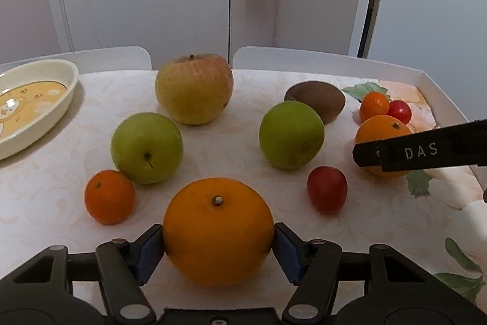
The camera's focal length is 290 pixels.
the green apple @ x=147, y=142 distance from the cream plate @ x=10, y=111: 0.251 m
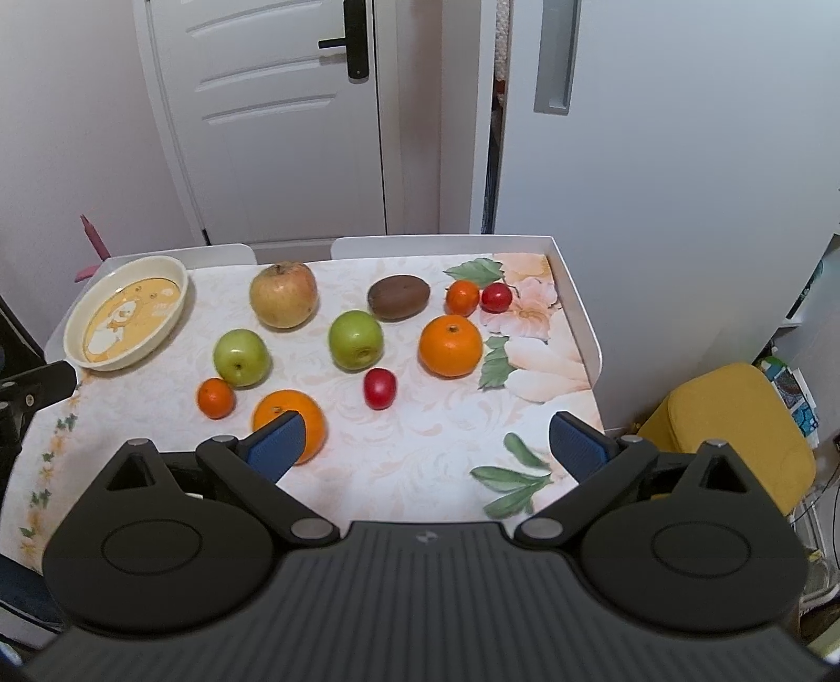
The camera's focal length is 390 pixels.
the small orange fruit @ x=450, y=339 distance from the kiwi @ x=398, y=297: 0.084 m
